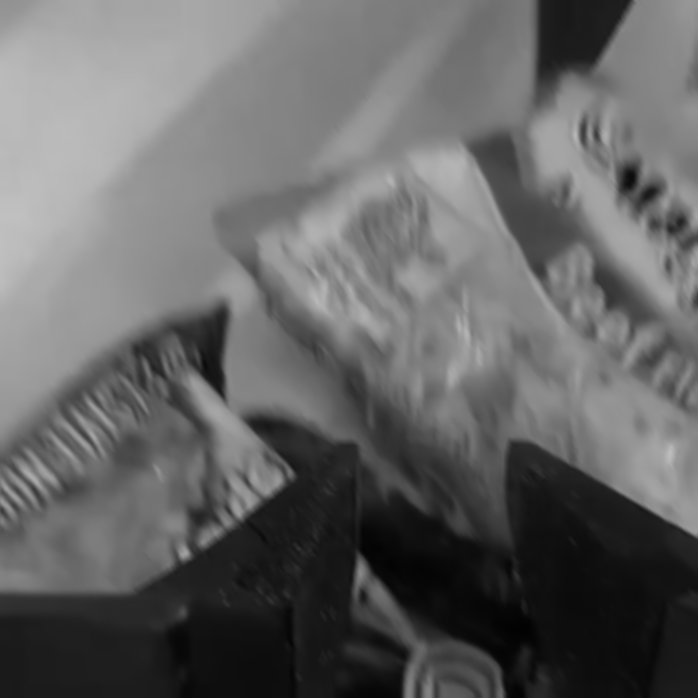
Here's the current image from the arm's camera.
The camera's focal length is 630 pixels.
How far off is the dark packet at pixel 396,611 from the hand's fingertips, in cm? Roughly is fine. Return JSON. {"result_cm": 3}
